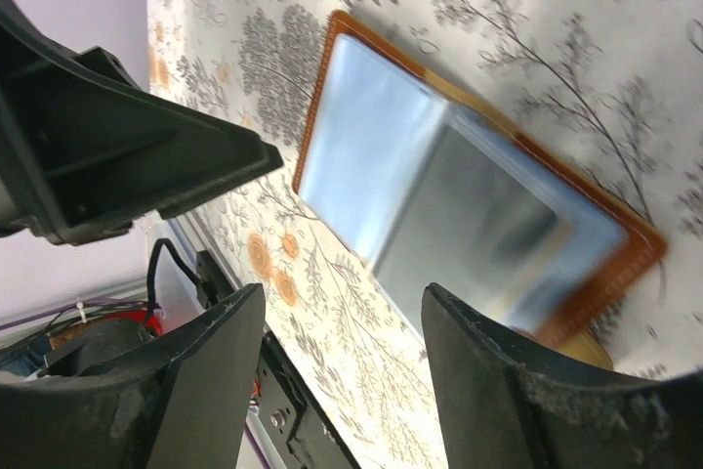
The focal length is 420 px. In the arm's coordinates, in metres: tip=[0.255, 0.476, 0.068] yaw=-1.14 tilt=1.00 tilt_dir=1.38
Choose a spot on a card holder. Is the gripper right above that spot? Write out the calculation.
Card holder: at (640, 249)
Where the gripper would land: (434, 256)
Offset right in the picture: about 0.069 m
Offset up in the picture: about 0.023 m
Picture right, in the arm's axes = (cos(yaw), sin(yaw)) = (cos(-1.14), sin(-1.14)) = (0.418, -0.909)
Picture up, in the arm's axes = (-sin(yaw), cos(yaw)) = (0.909, 0.418)
Move = offset right * picture right + offset up * picture up = 0.069 * (0.418, -0.909) + 0.023 * (0.909, 0.418) = (0.050, -0.053) m
New position = tip + move = (0.255, 0.476) + (0.050, -0.053) = (0.305, 0.423) m
Distance to move = sqrt(0.050^2 + (-0.053)^2) = 0.073 m
Lined up (within 0.02 m)? 0.073 >= 0.02, so no
